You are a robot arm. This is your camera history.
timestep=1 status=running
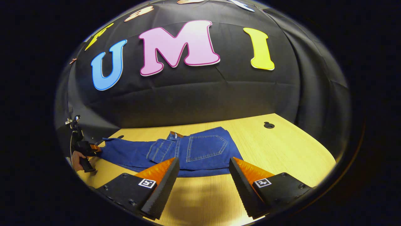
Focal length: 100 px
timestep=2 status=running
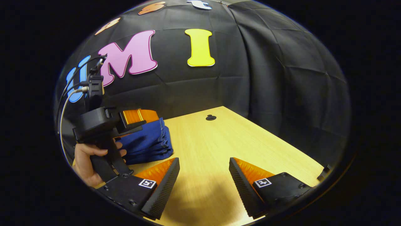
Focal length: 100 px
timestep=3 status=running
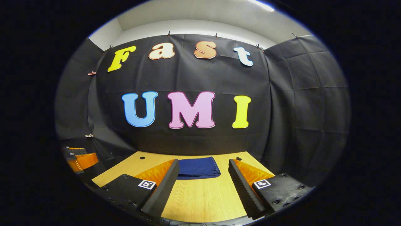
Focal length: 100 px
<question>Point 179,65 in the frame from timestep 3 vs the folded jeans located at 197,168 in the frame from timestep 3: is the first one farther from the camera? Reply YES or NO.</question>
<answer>YES.</answer>
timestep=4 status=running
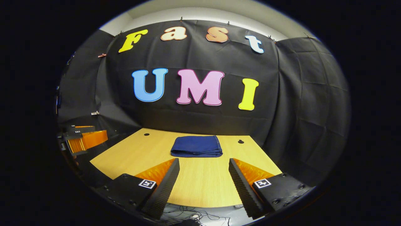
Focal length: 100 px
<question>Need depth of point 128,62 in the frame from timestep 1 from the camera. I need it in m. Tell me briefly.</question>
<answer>About 0.321 m.</answer>
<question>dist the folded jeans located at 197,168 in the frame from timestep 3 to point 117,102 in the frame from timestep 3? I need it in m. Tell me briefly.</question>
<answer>I get 0.894 m.</answer>
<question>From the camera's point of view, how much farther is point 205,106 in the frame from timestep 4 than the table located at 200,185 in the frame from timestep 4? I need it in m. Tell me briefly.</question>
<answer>0.423 m farther.</answer>
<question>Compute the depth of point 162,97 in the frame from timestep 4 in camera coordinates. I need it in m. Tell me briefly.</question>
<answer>Approximately 0.723 m.</answer>
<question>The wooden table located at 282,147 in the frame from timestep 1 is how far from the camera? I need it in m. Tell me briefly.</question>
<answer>The depth is 0.245 m.</answer>
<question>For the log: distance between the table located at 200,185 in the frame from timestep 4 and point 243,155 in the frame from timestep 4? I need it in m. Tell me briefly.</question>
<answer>Estimated: 0.377 m.</answer>
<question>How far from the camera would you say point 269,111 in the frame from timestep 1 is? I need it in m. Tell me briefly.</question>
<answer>Approximately 0.494 m.</answer>
